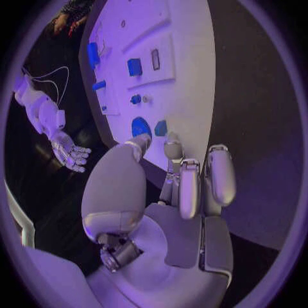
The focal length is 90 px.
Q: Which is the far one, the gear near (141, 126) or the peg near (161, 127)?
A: gear
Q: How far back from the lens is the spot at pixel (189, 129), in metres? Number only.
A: 0.127
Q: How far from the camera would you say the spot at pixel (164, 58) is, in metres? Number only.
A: 0.088
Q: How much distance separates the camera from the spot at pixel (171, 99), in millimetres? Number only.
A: 122
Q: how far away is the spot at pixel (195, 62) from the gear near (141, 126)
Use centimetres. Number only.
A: 13.5
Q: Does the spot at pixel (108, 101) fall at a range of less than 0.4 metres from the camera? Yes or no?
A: yes
